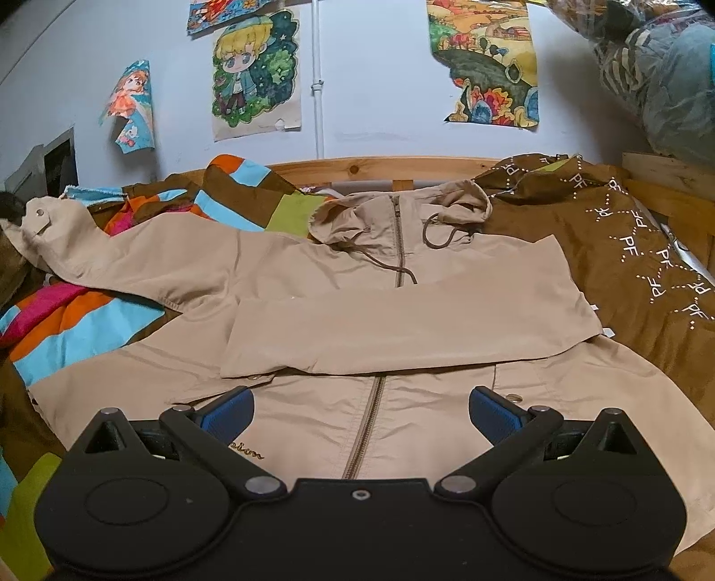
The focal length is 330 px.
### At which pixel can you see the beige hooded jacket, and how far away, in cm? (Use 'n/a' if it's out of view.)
(402,322), 41.0 cm

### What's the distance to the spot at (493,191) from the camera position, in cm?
63.1 cm

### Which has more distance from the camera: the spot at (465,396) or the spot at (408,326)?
the spot at (408,326)

